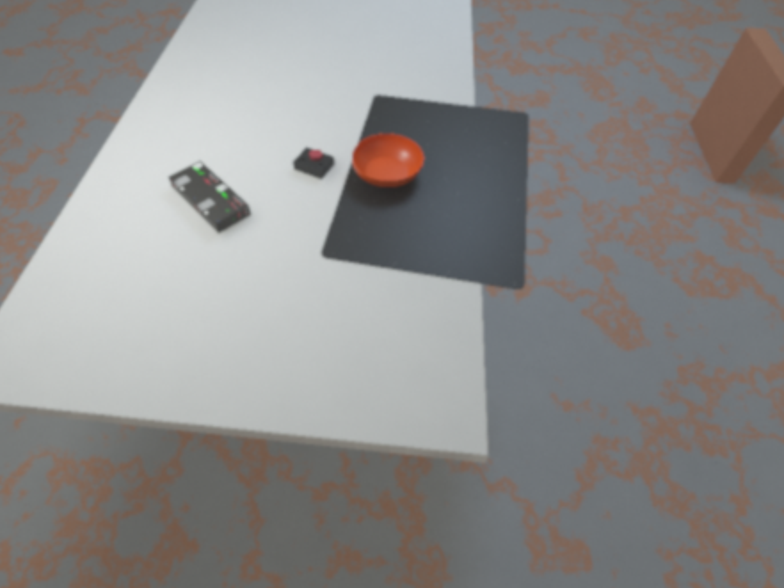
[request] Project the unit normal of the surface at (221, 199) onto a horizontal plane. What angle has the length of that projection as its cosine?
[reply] 90°.
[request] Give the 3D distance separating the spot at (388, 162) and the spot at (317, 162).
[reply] 6 inches.
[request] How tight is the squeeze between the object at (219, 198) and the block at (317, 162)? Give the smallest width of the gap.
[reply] 6 inches.
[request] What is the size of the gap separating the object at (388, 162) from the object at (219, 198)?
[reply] 9 inches.
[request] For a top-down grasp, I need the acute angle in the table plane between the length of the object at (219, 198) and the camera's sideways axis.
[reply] 46°.
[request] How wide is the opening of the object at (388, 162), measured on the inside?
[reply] 6 inches.
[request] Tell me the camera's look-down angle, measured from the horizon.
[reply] 54°.
